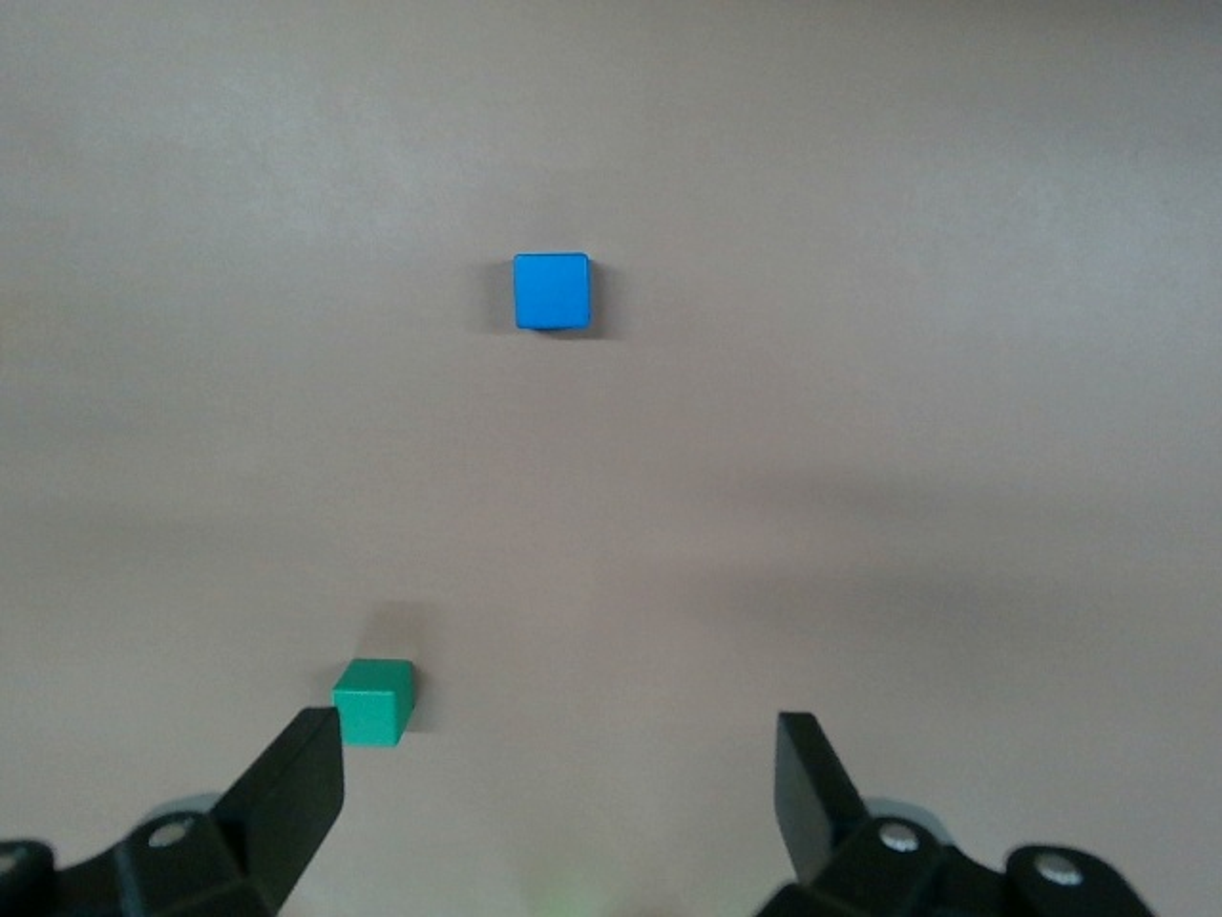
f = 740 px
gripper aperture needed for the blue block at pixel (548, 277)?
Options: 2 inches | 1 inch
2 inches
